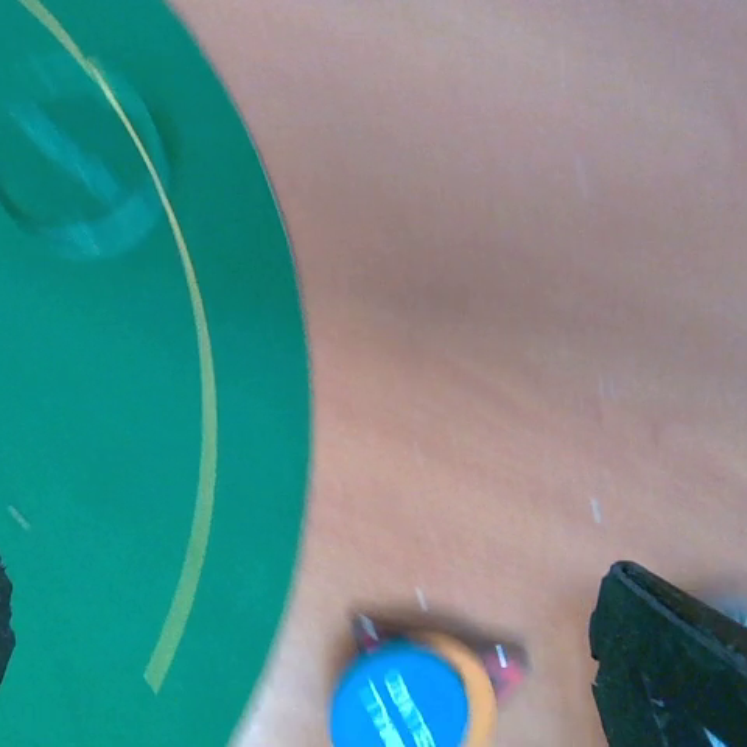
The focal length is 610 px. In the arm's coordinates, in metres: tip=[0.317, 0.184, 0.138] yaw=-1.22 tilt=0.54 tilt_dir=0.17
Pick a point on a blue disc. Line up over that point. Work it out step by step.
Blue disc: pixel (400, 696)
Spot straight below the gripper: (272, 479)
Error right in the picture ≈ 0.042 m
Error up in the picture ≈ -0.073 m
Picture right, in the arm's axes = (cos(yaw), sin(yaw)) = (cos(-1.22), sin(-1.22)) = (0.344, -0.939)
Picture up, in the arm's axes = (-sin(yaw), cos(yaw)) = (0.939, 0.344)
Move = error right · picture right + error up · picture up = 0.042 · (0.344, -0.939) + (-0.073) · (0.939, 0.344) = (-0.054, -0.065) m
New position = tip + move = (0.317, 0.184) + (-0.054, -0.065) = (0.263, 0.119) m
Length of the move = √((-0.054)² + (-0.065)²) = 0.085 m
Lined up already (within 0.02 m)? 0.085 ≥ 0.02, so no
